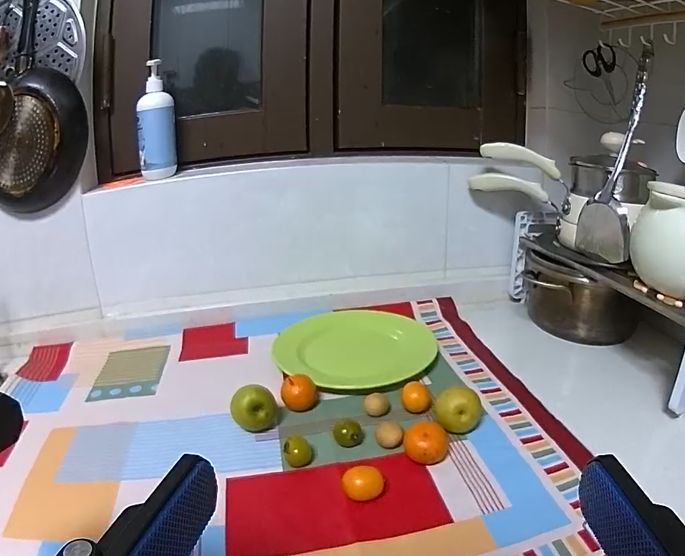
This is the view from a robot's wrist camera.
Prompt: Guess how far point column 384, row 542 is from the lens. I need it in cm. Format: JSON
Response: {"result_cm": 29.8}

Prompt: Guess how far point column 393, row 416 is from the lens. I need it in cm. Format: JSON
Response: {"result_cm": 45.9}

Prompt: Guess how far point column 46, row 223 is from the lens. I need it in cm. Format: JSON
Response: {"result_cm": 60.1}

Prompt: Guess how far point column 488, row 179 is from the lens. I need it in cm. Format: JSON
Response: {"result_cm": 66.1}

Prompt: Guess how far point column 542, row 181 is from the lens. I need it in cm. Format: JSON
Response: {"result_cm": 72.5}

Prompt: Guess how far point column 609, row 137 is from the lens. I need it in cm. Format: JSON
Response: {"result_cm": 55.5}

Prompt: So how far away from us is point column 610, row 258 in this picture, in cm? Format: JSON
Response: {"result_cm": 51.7}

